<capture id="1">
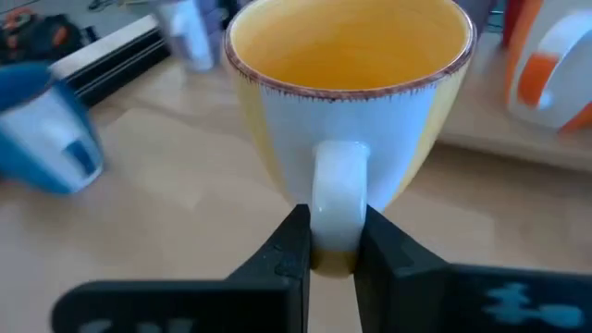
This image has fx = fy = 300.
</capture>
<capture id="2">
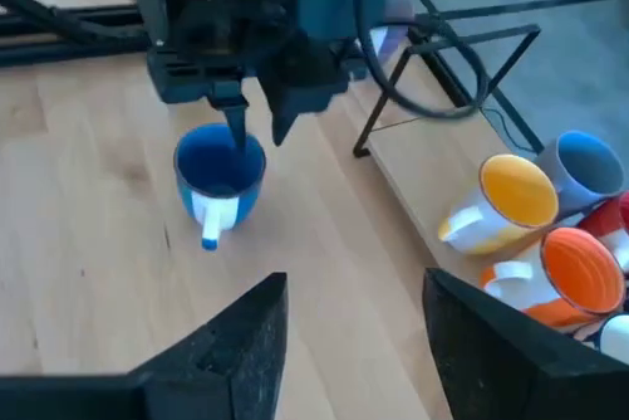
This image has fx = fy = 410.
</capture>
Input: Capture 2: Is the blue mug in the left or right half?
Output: left
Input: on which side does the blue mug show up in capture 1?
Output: left
